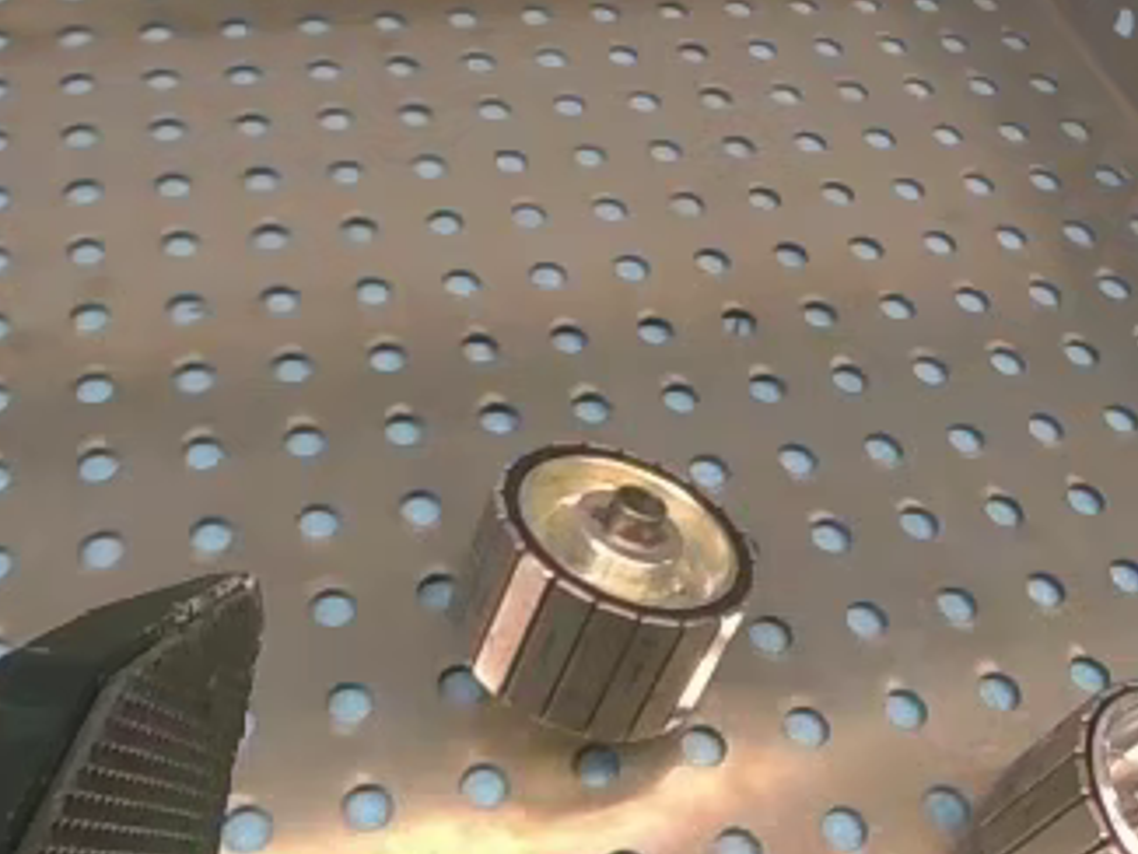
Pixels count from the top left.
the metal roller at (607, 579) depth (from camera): 178 mm.
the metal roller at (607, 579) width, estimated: 37 mm.
